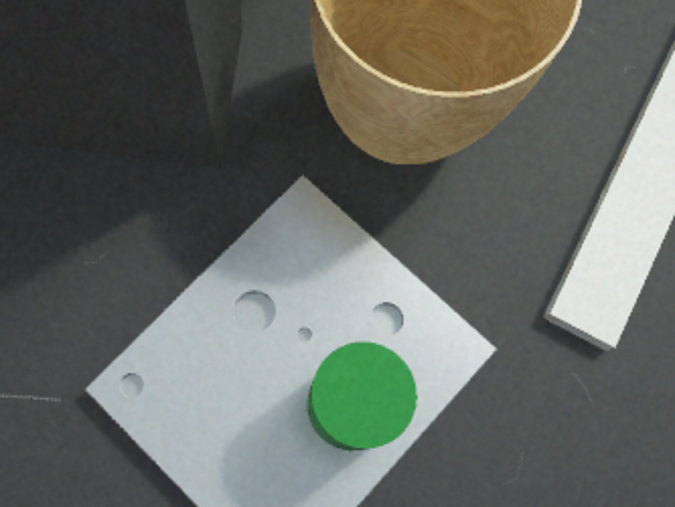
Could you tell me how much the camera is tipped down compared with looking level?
75 deg
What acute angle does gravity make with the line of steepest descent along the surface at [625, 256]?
90 deg
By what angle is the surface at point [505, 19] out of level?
81 deg
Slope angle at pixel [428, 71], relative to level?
1 deg
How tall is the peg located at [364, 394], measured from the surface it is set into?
2 inches
